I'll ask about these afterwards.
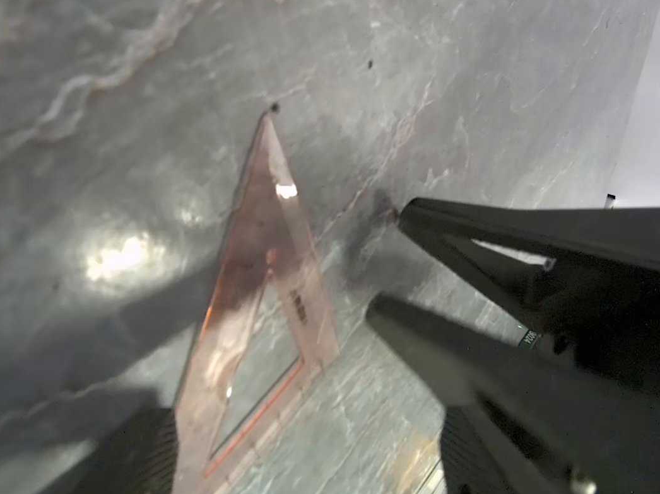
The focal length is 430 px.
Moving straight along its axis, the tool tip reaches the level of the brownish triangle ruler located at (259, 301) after 2.4 cm.
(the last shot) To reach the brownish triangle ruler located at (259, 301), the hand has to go left.
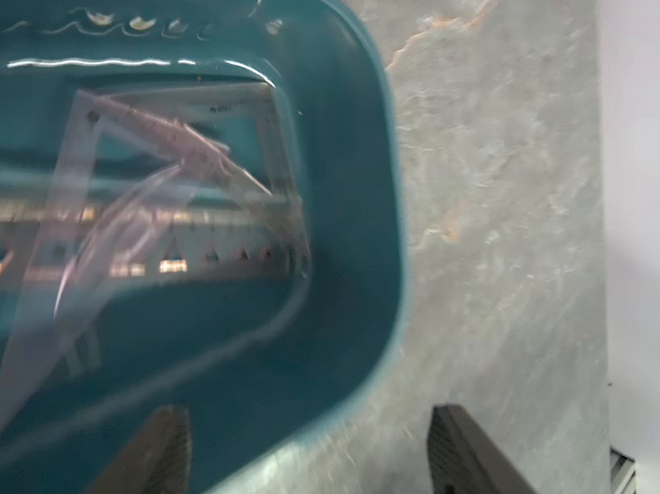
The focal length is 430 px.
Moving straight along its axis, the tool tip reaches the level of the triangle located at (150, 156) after 10.7 cm.
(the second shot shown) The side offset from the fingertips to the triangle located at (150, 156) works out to 6.4 cm to the left.
